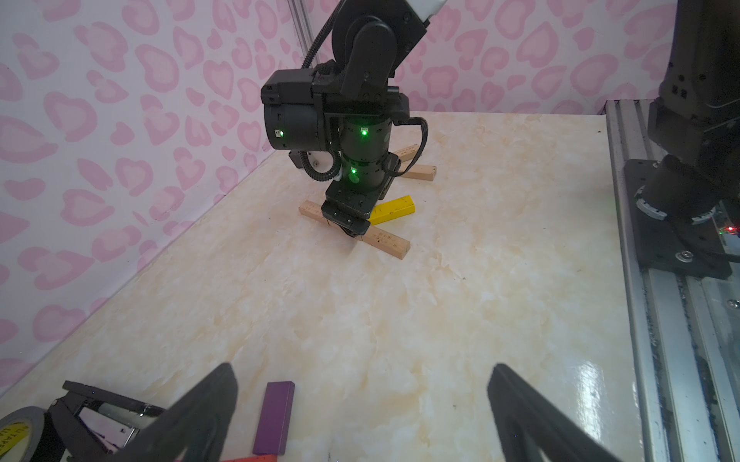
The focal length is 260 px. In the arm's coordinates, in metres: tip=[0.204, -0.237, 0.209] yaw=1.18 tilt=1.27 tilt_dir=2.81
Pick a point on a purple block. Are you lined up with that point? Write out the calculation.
Purple block: pixel (271, 438)
Spot straight below the gripper: (409, 457)
Error right in the picture ~ -0.134 m
Error up in the picture ~ 0.016 m
Picture right, in the arm's axes = (cos(yaw), sin(yaw)) = (cos(1.18), sin(1.18)) = (0.381, 0.925)
Picture up, in the arm's axes = (-sin(yaw), cos(yaw)) = (-0.925, 0.381)
Move = error right * picture right + error up * picture up = -0.134 * (0.381, 0.925) + 0.016 * (-0.925, 0.381) = (-0.066, -0.118) m
New position = tip + move = (0.204, -0.237) + (-0.066, -0.118) = (0.138, -0.355) m
Distance to move = sqrt((-0.066)**2 + (-0.118)**2) = 0.135 m
Lined up (within 0.02 m)? 0.135 >= 0.02, so no
